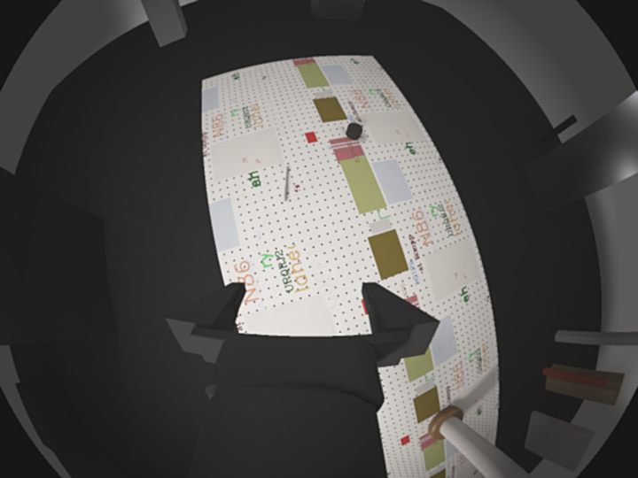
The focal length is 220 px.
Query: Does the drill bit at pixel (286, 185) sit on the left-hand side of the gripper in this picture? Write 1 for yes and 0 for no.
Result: 1
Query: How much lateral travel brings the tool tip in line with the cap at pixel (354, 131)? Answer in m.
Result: Right: 0.084 meters.
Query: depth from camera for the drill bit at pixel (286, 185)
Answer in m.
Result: Approximately 0.374 meters.
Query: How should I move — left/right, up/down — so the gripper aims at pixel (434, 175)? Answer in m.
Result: Right: 0.268 meters, then up: 0.047 meters.
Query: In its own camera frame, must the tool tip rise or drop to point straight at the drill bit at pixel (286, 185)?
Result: Up.
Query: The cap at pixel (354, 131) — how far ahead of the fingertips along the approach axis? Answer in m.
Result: Approximately 0.327 meters.
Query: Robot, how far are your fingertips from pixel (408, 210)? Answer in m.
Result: Approximately 0.320 meters.
